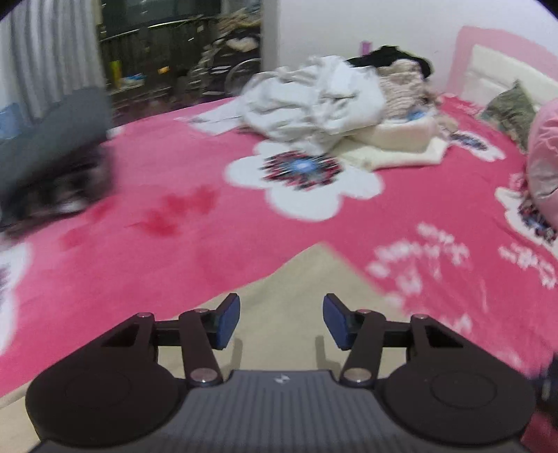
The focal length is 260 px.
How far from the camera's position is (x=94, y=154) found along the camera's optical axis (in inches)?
12.94

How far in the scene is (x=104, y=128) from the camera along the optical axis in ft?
0.950

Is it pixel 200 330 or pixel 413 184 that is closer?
pixel 200 330

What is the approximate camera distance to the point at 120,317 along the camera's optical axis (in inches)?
7.97

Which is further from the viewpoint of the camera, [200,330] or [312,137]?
[312,137]

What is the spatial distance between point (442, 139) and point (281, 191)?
444mm

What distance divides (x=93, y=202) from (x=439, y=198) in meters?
0.550

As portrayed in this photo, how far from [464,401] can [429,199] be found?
369 mm

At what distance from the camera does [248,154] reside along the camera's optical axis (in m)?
0.434

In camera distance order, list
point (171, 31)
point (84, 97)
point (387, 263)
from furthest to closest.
point (171, 31)
point (84, 97)
point (387, 263)

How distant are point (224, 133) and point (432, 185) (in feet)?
1.367

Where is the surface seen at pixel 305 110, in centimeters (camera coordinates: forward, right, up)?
(46.3, 4.7, 25.1)

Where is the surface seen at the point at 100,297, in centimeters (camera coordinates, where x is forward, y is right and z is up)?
(21.5, -18.5, -6.0)

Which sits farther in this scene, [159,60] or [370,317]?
[159,60]

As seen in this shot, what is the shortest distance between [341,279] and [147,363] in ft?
0.655

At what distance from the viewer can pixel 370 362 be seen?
0.065 metres

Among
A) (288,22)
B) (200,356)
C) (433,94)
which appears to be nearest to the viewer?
(200,356)

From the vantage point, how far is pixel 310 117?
43.8cm

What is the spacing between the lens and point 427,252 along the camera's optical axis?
0.879 feet

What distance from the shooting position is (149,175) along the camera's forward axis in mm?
387

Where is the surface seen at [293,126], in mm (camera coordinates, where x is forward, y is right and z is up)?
(444, 22, 205)

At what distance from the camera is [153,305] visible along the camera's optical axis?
0.709 ft

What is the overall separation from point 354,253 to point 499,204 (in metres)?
0.357
